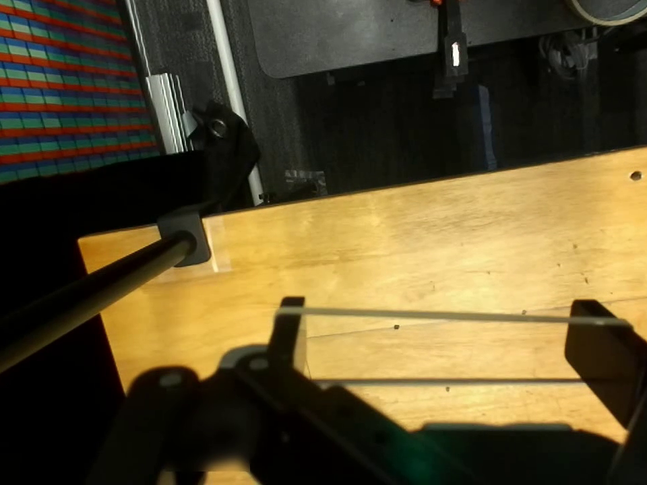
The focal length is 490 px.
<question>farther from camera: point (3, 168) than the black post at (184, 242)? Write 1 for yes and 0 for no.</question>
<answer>1</answer>
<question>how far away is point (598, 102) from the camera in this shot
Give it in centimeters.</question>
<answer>Looks like 127.0 cm.</answer>
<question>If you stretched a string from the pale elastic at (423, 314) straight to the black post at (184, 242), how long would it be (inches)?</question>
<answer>I'd say 9.9 in.</answer>
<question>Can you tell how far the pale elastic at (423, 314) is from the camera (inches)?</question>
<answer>The camera is 19.7 in from the pale elastic at (423, 314).</answer>
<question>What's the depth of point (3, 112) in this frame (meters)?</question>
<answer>0.828 m or so.</answer>
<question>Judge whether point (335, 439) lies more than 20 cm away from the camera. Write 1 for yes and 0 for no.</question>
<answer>0</answer>
